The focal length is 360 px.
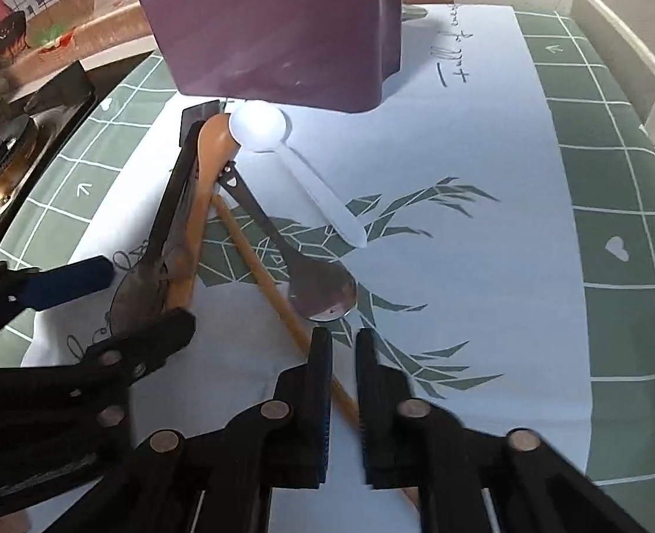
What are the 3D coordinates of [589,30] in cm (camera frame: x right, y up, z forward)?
(24.9, 22.1, 21.9)

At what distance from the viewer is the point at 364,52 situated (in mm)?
179

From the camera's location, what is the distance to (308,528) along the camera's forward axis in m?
0.11

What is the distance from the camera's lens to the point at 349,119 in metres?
0.22

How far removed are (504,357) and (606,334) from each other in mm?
54

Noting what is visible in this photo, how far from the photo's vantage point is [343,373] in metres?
0.14

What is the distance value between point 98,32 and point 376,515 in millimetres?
629

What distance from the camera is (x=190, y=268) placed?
0.17 meters

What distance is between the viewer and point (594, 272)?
142 mm

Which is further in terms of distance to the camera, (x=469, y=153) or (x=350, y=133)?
(x=350, y=133)

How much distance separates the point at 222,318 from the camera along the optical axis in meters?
0.16

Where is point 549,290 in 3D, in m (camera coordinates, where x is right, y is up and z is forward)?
(0.102, -0.013, 0.143)

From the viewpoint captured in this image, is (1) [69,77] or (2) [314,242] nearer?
(2) [314,242]

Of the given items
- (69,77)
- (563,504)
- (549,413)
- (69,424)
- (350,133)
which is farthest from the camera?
(69,77)

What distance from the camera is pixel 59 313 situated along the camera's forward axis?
6.80 inches

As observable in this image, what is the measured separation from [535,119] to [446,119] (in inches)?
2.45

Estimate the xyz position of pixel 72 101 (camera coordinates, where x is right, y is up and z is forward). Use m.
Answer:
(-0.273, 0.169, 0.281)

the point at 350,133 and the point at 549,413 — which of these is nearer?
the point at 549,413

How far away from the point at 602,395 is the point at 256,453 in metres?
0.14

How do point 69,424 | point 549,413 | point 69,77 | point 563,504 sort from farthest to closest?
point 69,77 → point 549,413 → point 69,424 → point 563,504

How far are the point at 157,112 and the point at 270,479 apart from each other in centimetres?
29.1

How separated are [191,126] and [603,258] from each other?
0.27 meters

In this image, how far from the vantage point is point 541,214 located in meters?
0.16
